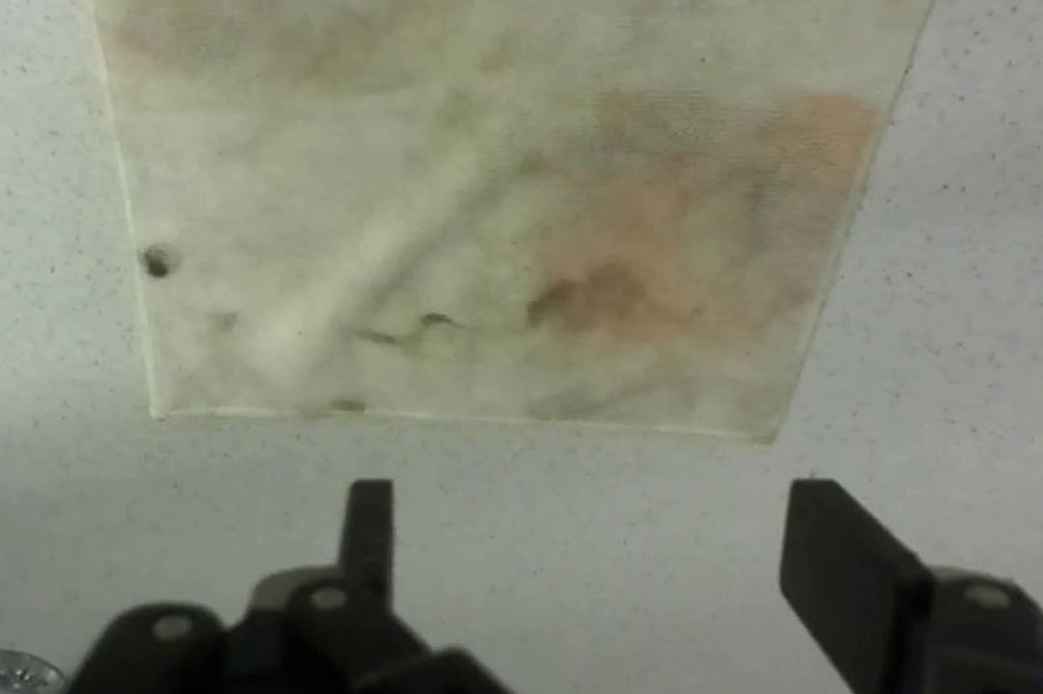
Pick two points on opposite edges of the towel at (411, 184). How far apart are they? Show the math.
Real size ≈ 29.0 cm
Edge pixels: (122, 184), (864, 184)
Apparent size = 864 − 122 = 742 px
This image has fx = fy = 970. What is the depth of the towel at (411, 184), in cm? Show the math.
Depth = focal length × real size ÷ apparent size = 970 × 29.0 ÷ 742 = 37.9 cm
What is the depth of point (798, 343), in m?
0.417
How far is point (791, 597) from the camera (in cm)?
16.4
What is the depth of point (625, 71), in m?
0.344
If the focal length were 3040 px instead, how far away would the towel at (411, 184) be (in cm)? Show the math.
Depth = focal length × real size ÷ apparent size = 3040 × 29.0 ÷ 742 = 118.8 cm
